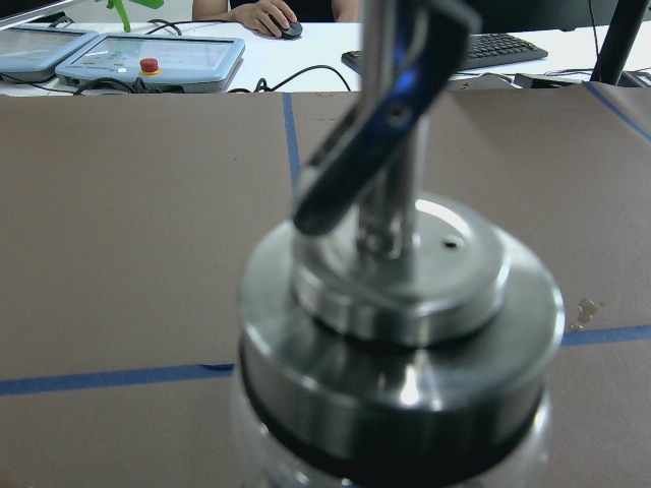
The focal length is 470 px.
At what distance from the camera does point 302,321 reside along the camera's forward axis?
0.417 ft

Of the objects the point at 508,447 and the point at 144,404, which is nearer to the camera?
the point at 508,447

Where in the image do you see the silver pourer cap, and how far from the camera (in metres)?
[402, 336], 0.116 metres

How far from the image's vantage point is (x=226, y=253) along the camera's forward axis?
1.148 feet

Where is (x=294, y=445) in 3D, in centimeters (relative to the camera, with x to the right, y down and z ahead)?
(-0.9, 5.5, 12.8)

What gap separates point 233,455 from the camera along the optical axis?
233 millimetres

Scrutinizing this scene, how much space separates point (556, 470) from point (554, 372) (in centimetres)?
6.2

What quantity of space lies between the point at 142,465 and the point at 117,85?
70.7 cm

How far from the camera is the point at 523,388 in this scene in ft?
0.390

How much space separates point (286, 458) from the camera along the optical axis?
13.3 centimetres

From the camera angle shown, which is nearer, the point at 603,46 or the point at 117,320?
the point at 117,320

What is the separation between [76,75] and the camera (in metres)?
0.789

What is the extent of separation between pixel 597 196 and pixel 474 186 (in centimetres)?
11.3

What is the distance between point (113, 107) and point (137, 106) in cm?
2.6

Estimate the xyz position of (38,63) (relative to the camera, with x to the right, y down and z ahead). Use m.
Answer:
(-0.503, -0.312, 0.817)

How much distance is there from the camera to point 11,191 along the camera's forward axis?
1.309 ft

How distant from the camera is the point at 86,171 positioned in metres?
0.428

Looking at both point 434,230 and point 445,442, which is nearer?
point 445,442
